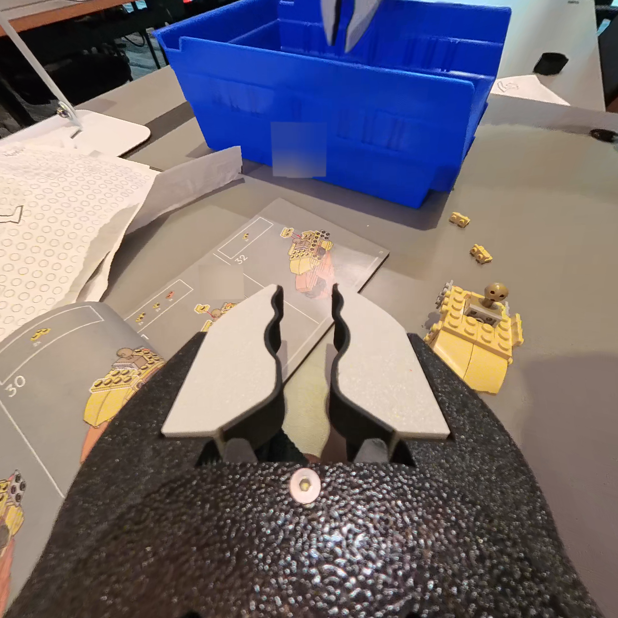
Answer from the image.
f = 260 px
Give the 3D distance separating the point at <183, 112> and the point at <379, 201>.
329 millimetres
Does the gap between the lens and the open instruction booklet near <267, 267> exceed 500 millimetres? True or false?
False
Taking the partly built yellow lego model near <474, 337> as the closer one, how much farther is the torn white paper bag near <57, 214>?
77 millimetres
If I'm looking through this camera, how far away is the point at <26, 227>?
196 millimetres
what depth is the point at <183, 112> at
378 millimetres
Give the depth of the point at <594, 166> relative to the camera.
289 millimetres
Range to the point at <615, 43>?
628 millimetres
